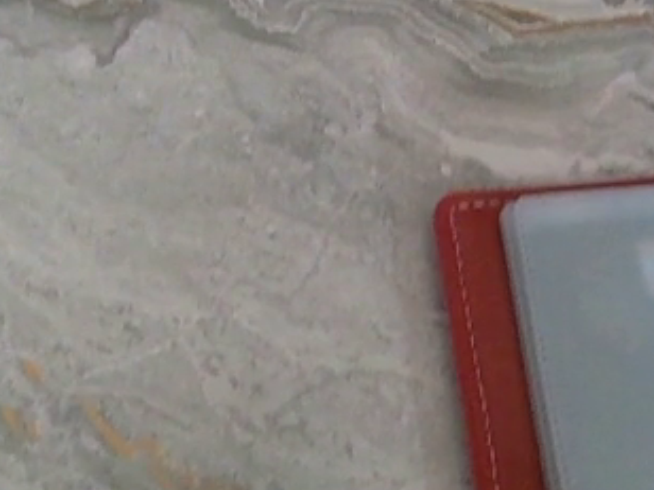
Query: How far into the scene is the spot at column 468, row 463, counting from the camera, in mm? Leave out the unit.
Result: 156
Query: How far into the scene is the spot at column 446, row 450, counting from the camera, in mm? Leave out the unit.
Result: 156
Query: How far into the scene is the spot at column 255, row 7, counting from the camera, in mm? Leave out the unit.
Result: 176
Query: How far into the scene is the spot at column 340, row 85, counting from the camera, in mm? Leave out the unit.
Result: 173
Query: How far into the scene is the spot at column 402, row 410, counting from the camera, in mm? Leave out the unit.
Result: 158
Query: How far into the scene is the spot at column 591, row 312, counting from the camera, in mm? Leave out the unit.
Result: 162
